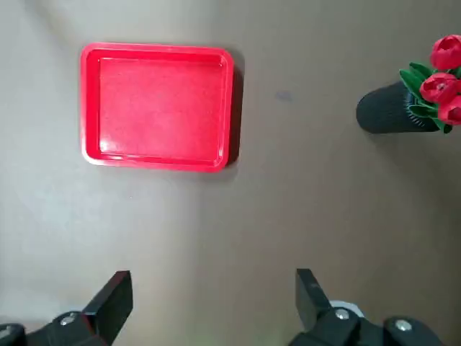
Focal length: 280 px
> 75 cm wide hole, the red tray pass or not
yep
> distance camera the red tray
I need it in cm.
63.1
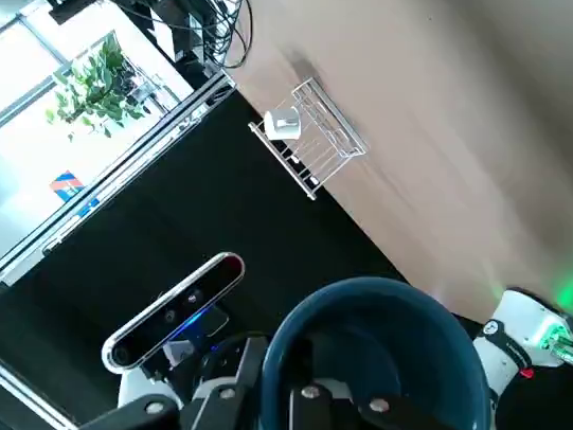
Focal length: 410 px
> 4 cm wide hole, the white cup pass or not
nope
> distance camera the white cup
I need it in cm.
96.2
